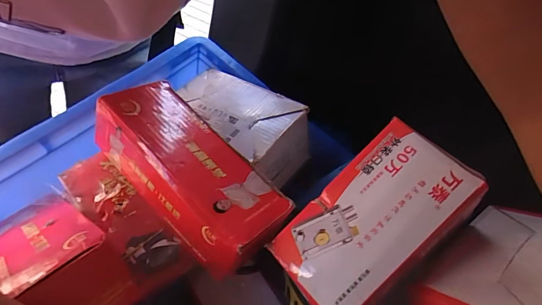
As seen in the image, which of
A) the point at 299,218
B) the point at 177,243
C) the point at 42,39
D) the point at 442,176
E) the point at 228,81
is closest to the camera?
the point at 442,176

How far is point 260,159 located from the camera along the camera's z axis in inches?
12.03

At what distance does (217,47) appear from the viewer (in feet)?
1.306

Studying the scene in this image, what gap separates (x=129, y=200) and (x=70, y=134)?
9.4cm

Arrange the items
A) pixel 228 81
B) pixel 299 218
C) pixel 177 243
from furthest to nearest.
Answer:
pixel 228 81, pixel 177 243, pixel 299 218

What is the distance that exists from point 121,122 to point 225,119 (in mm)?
97

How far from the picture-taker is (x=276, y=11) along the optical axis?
42.1 cm

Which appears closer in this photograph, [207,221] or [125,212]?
[207,221]

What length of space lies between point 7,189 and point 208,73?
21.7cm

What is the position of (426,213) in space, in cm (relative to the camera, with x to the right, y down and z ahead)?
(9.6, 3.8, 22.2)

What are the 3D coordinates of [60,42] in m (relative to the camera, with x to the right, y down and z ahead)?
(-0.251, -0.132, 0.428)

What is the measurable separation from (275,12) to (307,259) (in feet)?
0.990

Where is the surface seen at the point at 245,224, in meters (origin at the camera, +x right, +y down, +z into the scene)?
(-0.018, 0.049, 0.247)

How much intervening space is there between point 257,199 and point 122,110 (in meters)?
0.127

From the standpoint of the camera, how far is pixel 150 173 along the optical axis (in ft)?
0.878

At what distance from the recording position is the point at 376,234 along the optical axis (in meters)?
0.224

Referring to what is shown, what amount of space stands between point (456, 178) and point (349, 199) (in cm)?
6.7

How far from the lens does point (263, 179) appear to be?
0.287 metres

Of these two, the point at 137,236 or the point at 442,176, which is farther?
the point at 137,236

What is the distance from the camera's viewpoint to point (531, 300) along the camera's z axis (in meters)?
0.204

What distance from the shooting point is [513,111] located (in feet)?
0.647

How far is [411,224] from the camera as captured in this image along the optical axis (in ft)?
0.726

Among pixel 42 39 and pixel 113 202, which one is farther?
pixel 42 39
